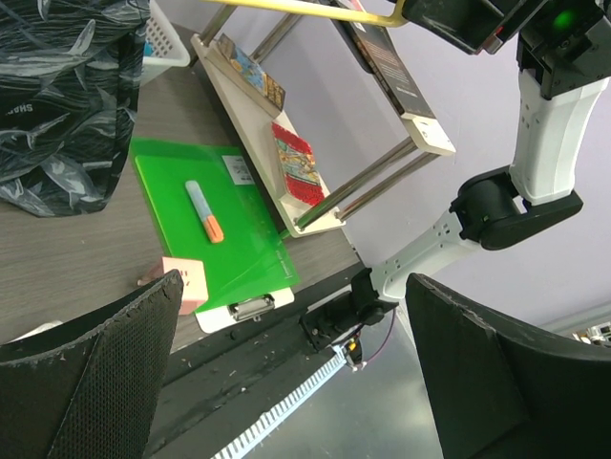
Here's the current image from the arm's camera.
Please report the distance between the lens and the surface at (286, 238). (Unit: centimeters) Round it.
79 cm
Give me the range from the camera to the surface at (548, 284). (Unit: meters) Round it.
0.81 m
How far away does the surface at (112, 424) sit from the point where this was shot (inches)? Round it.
4 in
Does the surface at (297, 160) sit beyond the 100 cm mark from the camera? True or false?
false
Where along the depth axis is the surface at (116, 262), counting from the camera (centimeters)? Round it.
49 cm
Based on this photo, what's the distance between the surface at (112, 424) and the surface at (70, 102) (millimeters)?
364 mm
